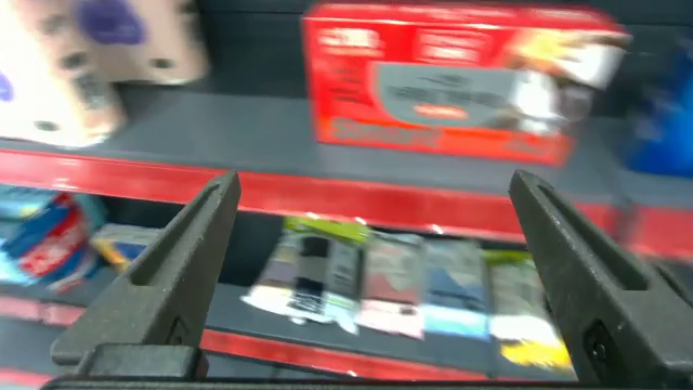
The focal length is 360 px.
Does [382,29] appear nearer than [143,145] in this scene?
Yes

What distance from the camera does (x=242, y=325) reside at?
67.4 cm

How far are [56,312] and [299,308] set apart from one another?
0.52 meters

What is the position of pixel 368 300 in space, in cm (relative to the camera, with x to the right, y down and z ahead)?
(4.2, 20.2, 67.1)

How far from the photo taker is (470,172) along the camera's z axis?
336 mm

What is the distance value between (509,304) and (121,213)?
86.5 centimetres

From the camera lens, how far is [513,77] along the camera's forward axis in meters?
0.29

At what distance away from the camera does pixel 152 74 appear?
0.47 meters

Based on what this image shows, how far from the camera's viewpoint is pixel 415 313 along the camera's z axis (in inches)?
25.75

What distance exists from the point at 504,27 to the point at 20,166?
519mm

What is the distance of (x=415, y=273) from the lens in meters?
0.71

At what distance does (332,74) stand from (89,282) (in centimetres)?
75.8

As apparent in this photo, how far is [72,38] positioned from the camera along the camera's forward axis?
33.0 cm

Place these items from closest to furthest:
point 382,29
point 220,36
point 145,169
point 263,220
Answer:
point 382,29 < point 145,169 < point 220,36 < point 263,220

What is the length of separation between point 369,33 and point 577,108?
0.19m

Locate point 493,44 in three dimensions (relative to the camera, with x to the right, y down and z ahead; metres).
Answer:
(0.117, -0.120, 0.280)

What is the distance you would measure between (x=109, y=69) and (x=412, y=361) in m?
0.66

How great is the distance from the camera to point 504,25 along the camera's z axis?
10.70 inches

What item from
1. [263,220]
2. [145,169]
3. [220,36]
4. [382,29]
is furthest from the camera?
[263,220]

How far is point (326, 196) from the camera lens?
13.31 inches

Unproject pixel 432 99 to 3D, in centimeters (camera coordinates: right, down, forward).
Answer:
(7.7, -8.6, 31.7)

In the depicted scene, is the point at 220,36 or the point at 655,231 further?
the point at 220,36
